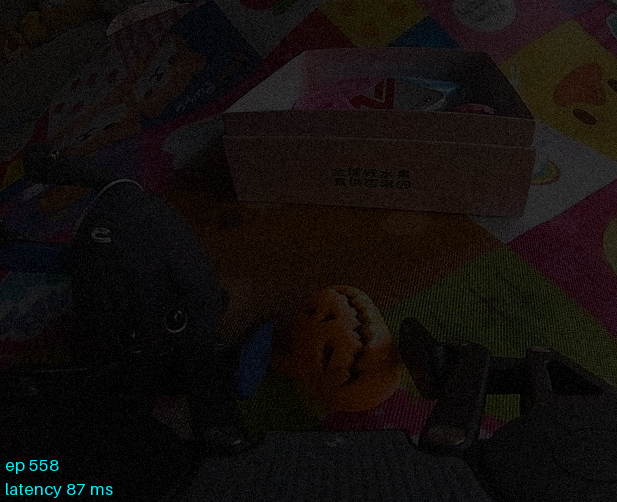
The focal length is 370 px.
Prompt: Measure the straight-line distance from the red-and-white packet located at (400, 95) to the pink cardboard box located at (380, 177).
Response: It's about 9.5 centimetres.

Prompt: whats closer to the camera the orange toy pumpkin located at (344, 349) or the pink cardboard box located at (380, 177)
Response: The orange toy pumpkin is in front.

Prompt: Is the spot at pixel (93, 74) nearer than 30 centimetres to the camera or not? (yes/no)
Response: no

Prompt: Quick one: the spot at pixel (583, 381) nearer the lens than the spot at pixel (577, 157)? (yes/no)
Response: yes

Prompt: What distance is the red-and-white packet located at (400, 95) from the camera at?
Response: Roughly 27.5 centimetres from the viewpoint.

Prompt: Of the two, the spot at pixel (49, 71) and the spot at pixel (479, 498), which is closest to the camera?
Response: Should be the spot at pixel (479, 498).

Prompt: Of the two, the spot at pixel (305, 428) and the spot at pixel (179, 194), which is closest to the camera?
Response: Pretty sure it's the spot at pixel (305, 428).

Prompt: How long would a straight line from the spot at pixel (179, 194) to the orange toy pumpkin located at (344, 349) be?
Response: It's about 21.7 centimetres.

